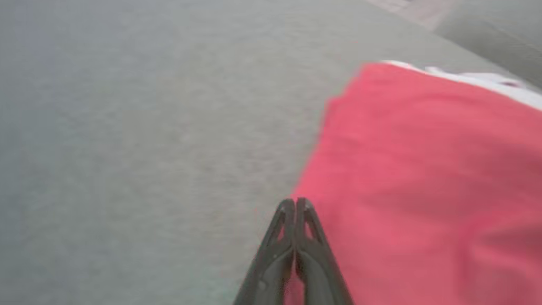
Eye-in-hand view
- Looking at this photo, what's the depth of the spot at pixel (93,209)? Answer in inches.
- ~6.0 in.
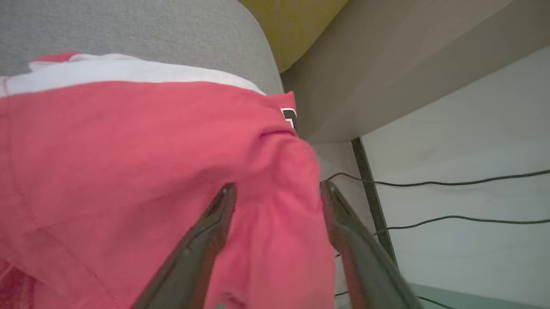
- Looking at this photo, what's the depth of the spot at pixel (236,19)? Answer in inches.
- ~10.6 in.
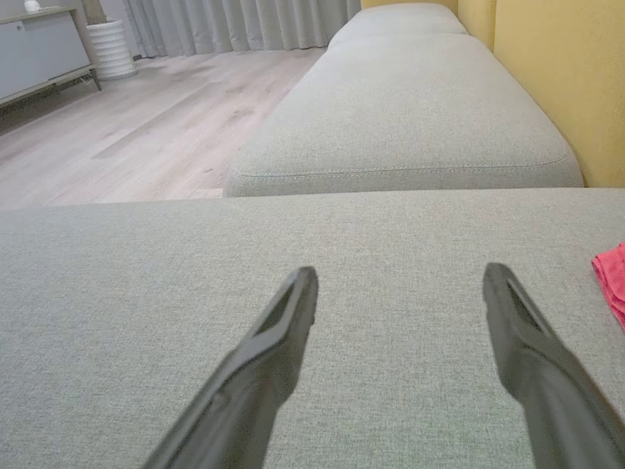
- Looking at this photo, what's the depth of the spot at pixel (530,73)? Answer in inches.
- ~34.9 in.
